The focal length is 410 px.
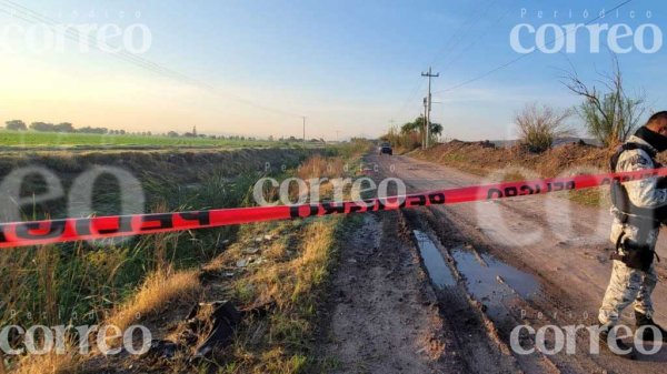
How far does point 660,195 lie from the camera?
316 centimetres

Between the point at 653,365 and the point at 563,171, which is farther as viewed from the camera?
the point at 563,171

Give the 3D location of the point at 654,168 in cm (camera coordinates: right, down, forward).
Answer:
(255, -15, 327)

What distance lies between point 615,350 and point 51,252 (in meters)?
6.79

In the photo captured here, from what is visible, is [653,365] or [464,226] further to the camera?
[464,226]

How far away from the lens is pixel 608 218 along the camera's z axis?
8117mm

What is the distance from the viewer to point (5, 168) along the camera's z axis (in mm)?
14148

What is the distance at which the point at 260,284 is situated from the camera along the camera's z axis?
459 centimetres

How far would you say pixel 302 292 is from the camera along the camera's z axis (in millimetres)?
4223

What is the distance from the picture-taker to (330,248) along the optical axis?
5906 millimetres

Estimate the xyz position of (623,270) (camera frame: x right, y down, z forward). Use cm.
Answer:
(239, 69, 340)

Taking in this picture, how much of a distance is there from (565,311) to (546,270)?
1319mm

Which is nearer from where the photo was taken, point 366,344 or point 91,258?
point 366,344

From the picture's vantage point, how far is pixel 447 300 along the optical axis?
4.38 meters

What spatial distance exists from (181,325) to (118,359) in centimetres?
52

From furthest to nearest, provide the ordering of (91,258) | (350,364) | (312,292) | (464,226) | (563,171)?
(563,171) > (464,226) > (91,258) > (312,292) > (350,364)

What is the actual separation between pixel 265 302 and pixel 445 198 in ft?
6.55

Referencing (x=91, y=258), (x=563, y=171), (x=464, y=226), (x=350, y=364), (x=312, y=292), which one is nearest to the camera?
(x=350, y=364)

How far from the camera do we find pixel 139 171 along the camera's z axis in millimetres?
20047

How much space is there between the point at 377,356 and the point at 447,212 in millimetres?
6473

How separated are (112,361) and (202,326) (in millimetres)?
678

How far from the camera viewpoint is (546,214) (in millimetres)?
8695

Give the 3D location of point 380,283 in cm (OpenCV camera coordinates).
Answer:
(55, 113, 480)
